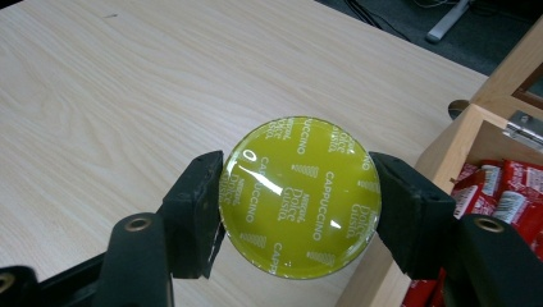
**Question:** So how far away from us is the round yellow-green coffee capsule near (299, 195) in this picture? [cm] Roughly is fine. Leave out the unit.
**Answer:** 8

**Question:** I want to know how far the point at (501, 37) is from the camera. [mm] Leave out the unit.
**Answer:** 1393

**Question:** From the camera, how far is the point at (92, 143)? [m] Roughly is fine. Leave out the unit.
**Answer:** 0.26

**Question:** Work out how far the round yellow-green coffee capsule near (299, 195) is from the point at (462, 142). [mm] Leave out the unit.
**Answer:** 165

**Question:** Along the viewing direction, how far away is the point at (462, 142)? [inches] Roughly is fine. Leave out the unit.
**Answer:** 8

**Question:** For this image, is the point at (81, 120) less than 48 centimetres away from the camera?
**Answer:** yes

